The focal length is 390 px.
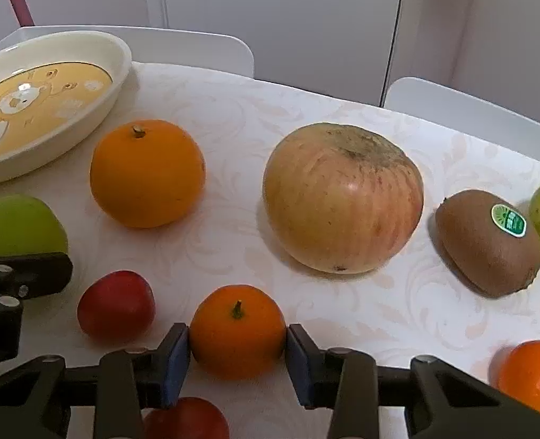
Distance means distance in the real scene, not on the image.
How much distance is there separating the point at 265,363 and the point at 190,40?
26.6cm

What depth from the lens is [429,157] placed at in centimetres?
25.8

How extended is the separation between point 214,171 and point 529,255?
0.608ft

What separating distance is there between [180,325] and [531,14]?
58.7 cm

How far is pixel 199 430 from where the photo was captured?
0.409 feet

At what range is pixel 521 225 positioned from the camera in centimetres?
17.2

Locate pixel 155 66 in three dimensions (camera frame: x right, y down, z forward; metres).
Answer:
(-0.098, -0.136, 0.320)

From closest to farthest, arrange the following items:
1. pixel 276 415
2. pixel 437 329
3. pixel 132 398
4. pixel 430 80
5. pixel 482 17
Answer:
pixel 132 398 → pixel 276 415 → pixel 437 329 → pixel 482 17 → pixel 430 80

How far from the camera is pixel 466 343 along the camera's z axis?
17.1cm

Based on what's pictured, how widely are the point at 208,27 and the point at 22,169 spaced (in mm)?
1176

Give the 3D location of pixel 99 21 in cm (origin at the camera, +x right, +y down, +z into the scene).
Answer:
(-50.1, -61.5, 102.1)

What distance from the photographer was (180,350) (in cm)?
11.4

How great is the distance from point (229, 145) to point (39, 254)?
0.143m

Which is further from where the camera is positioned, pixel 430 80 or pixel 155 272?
pixel 430 80

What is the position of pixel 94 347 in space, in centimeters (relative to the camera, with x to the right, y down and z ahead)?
(-8.0, 5.9, 16.2)

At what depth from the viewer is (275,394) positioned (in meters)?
0.155

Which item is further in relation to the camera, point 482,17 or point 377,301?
point 482,17

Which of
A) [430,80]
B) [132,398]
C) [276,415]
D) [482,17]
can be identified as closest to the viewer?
[132,398]

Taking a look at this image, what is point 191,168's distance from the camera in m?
0.193

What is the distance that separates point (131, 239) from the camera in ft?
0.672

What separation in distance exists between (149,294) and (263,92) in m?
0.192

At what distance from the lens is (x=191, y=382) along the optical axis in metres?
0.156

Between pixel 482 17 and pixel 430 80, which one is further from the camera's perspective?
pixel 430 80
